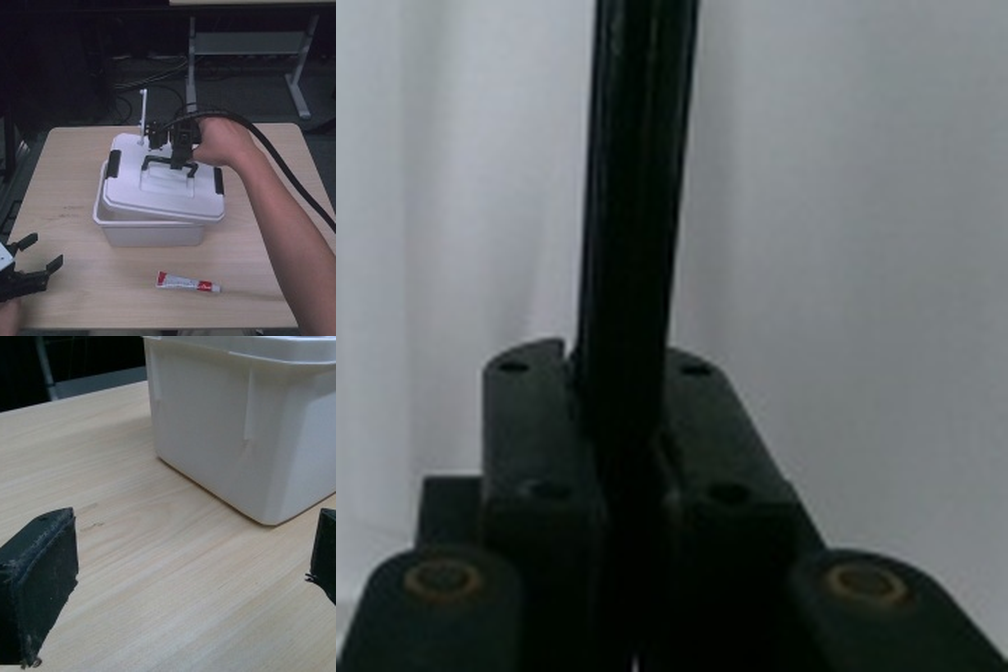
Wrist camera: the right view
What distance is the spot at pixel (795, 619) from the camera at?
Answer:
7.3 cm, roughly.
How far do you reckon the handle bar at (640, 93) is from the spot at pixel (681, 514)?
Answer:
My estimate is 3.4 cm.
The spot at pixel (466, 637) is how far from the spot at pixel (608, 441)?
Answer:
I'd say 2.8 cm.
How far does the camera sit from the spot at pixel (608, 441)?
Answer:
Depth: 9.0 cm.
